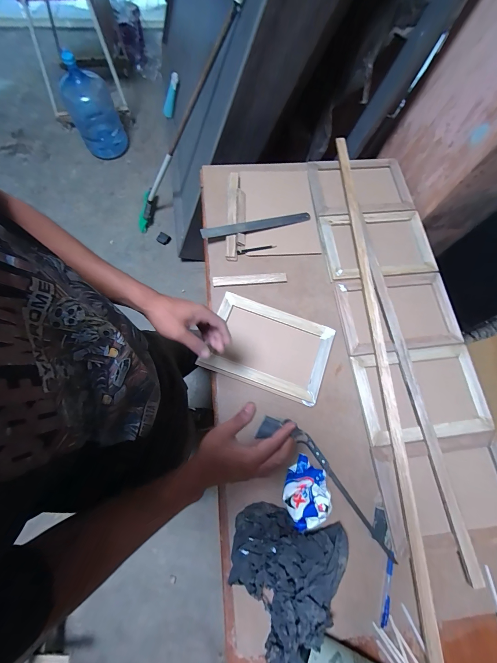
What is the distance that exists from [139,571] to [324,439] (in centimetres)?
112.8

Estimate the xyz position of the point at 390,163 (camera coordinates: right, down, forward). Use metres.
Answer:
(0.458, -0.541, 0.892)

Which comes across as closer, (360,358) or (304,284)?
(360,358)

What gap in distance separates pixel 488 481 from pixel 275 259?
28.43 inches

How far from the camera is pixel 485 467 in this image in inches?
24.54

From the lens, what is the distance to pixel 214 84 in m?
1.22

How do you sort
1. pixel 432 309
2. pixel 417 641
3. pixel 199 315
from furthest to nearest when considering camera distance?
pixel 432 309
pixel 417 641
pixel 199 315

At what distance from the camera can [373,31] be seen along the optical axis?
2.601 feet

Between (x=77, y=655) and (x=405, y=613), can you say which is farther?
(x=77, y=655)

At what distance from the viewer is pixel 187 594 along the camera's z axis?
113.8 cm

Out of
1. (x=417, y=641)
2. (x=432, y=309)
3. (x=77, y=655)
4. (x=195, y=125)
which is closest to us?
(x=417, y=641)

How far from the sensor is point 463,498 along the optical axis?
0.60 m

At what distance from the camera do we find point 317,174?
2.797 feet

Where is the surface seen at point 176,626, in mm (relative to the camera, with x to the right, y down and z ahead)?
(-286, 1178, 1105)

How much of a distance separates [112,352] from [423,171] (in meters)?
0.99

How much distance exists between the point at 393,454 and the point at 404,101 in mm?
1180

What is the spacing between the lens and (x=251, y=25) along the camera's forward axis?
949mm

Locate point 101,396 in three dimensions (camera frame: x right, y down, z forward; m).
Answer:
(-0.179, 0.080, 0.338)

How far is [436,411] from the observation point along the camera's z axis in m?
0.64

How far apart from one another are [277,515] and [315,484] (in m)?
0.10

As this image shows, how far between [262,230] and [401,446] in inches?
25.56

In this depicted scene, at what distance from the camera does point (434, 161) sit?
0.79m

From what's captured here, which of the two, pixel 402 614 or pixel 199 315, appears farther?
pixel 402 614
